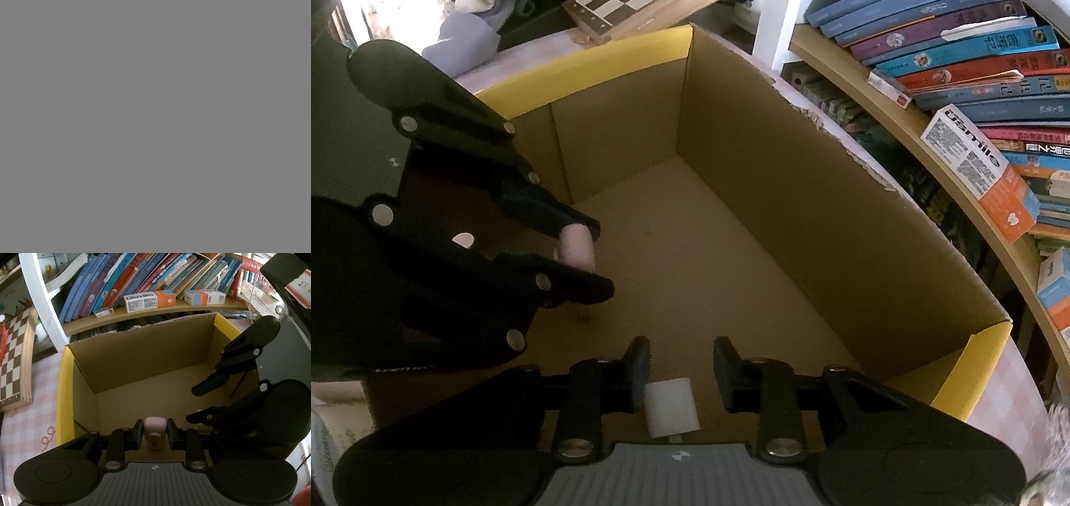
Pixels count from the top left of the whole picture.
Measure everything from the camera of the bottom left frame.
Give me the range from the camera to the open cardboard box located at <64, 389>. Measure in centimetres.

12.9 centimetres.

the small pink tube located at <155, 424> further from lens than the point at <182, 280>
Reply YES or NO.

NO.

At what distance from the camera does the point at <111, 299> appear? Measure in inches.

14.0 inches.

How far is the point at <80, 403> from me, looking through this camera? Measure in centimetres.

16.0 centimetres.

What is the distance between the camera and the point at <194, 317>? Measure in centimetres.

19.4 centimetres.

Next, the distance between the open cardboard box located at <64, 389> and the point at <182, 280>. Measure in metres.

0.448 metres.

